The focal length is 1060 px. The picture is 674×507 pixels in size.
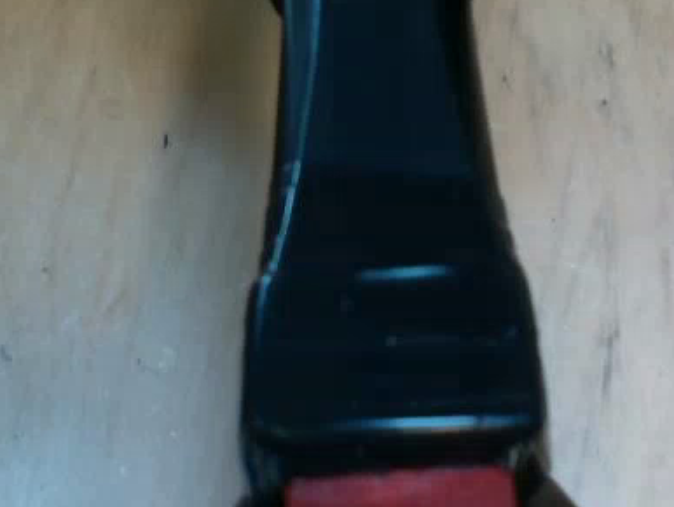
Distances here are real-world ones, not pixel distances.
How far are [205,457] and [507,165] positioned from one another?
100mm

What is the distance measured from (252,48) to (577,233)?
0.306ft

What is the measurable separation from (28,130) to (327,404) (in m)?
0.192

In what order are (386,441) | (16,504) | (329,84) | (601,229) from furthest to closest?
(601,229)
(16,504)
(329,84)
(386,441)

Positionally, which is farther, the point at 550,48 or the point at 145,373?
the point at 550,48

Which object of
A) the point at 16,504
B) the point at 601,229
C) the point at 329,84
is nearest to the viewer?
the point at 329,84

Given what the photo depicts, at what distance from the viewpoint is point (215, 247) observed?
249mm

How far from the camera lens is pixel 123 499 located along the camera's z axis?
0.226 m

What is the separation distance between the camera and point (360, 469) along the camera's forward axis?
89 mm

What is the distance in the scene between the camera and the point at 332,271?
0.096 m

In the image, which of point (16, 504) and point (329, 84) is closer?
point (329, 84)

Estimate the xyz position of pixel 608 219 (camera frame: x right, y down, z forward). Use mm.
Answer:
(65, -8, 253)

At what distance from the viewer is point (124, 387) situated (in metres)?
0.236

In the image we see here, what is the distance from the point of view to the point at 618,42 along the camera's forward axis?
272 millimetres

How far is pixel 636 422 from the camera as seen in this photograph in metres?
0.233

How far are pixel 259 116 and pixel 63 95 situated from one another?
48mm

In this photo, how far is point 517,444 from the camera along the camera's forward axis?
0.295ft

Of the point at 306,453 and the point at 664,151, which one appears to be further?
the point at 664,151

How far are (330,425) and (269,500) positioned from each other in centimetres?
1.3

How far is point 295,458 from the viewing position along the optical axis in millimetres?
88

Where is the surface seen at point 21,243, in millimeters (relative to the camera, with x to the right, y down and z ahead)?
(-73, -2, 249)

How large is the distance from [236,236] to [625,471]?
0.103 metres

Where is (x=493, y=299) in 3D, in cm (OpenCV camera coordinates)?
(1.4, 0.4, 9.5)
